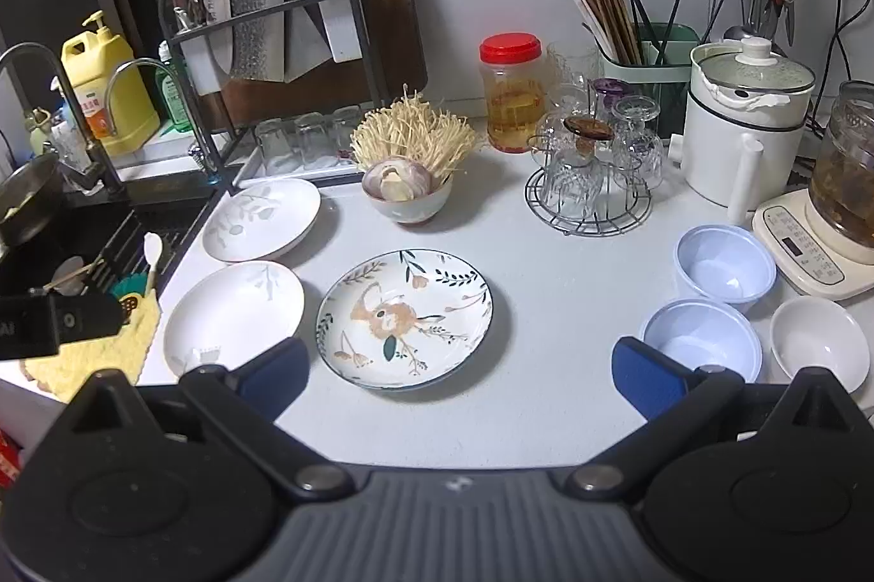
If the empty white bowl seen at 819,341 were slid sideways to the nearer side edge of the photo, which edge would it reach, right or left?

Right

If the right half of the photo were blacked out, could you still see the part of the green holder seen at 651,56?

No

